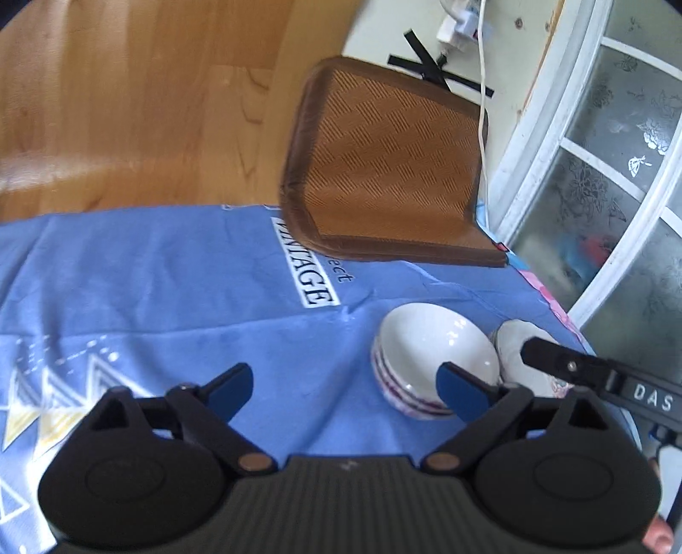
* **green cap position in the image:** No green cap in view.
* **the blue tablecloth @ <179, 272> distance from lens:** 0.272m.
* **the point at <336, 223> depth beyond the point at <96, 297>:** 0.188m.
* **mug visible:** False.
